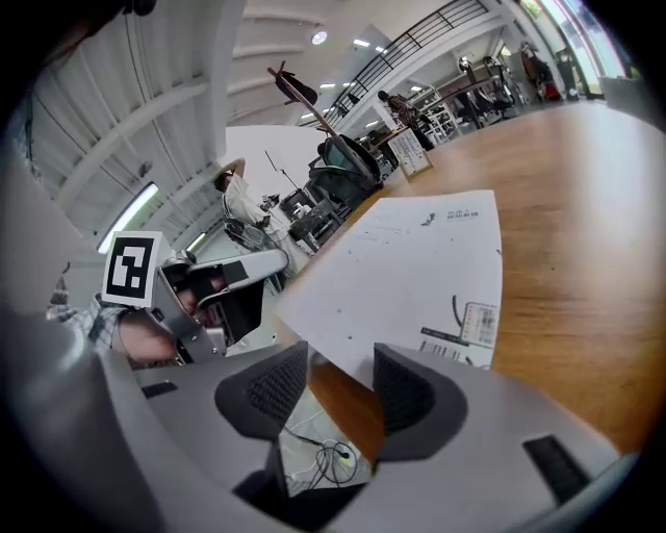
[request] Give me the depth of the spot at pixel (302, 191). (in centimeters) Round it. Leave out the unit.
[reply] 281
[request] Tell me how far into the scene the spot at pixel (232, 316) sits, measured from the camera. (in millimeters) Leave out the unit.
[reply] 157
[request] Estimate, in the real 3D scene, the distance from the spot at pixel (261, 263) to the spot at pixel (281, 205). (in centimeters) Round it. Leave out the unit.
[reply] 293
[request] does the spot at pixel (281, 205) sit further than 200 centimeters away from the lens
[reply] yep
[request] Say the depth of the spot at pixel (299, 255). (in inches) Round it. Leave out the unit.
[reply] 62
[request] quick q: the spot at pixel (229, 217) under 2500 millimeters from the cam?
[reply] yep
